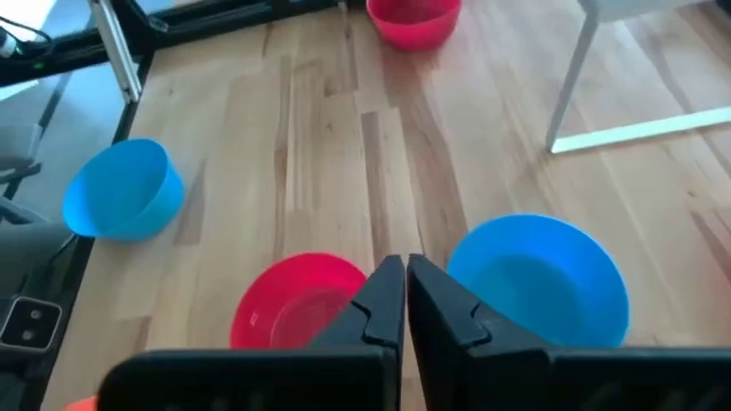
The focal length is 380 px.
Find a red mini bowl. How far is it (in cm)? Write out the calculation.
Position in the image: (425, 34)
Endpoints: (376, 25), (455, 25)
Span in the image = 455 - 376 = 79 px
Real span ≈ 9.3 cm
Depth = focal length × real span / span in the image = 380 × 9.3 / 79 = 44.7 cm
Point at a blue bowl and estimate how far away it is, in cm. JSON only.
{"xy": [529, 262], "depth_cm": 31.5}
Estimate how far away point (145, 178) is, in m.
0.445
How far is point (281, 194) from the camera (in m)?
0.403
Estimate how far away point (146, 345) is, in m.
0.351
